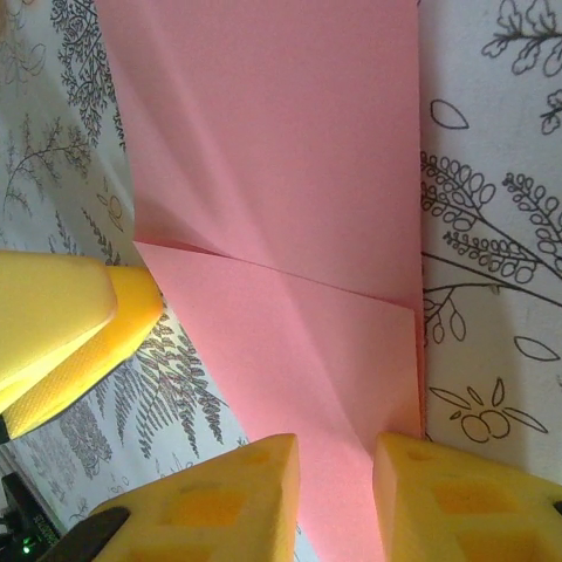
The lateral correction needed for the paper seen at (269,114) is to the left.
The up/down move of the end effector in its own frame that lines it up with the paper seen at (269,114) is 6.4 centimetres up.
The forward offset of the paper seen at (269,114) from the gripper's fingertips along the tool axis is 2.4 centimetres.
